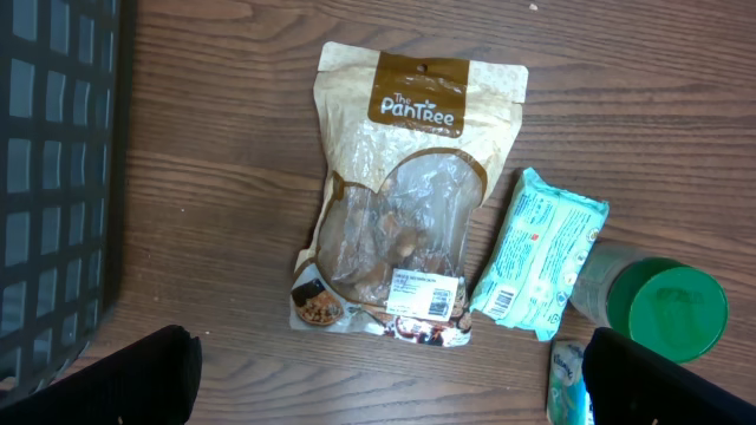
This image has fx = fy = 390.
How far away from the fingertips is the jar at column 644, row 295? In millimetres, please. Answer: Approximately 225 mm.
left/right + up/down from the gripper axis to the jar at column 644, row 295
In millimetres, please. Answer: It's 169 mm to the right and 81 mm down.
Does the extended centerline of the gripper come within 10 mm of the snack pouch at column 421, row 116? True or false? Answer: false
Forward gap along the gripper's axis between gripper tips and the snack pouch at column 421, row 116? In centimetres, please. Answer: The snack pouch at column 421, row 116: 21.0 cm.
